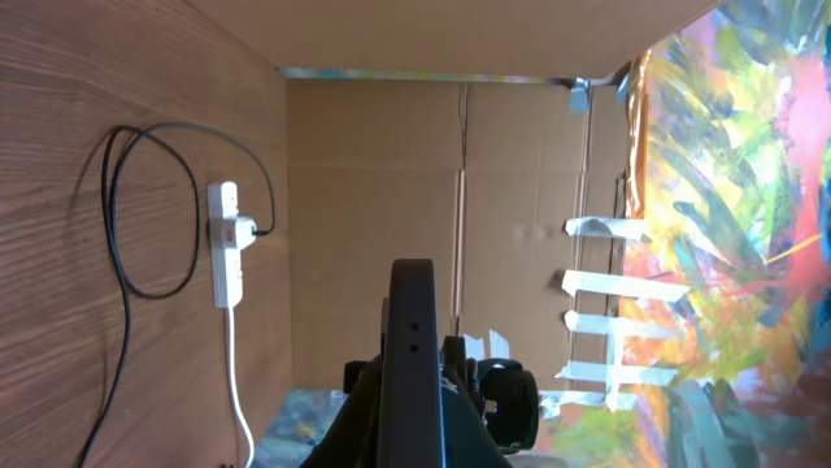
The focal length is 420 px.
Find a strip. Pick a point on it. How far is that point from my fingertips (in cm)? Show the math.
Where the fingertips would meet: pixel (412, 384), depth ≈ 9.5 cm
Strip: pixel (601, 284), depth ≈ 108.3 cm
Ahead = object depth - fingertip depth = 108.3 - 9.5 = 98.8 cm
Right of the fingertips ≈ 47.8 cm
Down from the fingertips ≈ 9.3 cm
Total distance = √(ahead² + right² + down²) = √(98.8² + 47.8² + 9.3²) = 110.1 cm
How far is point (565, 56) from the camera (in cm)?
84.2
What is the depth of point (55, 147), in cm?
38.3
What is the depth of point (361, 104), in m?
1.029
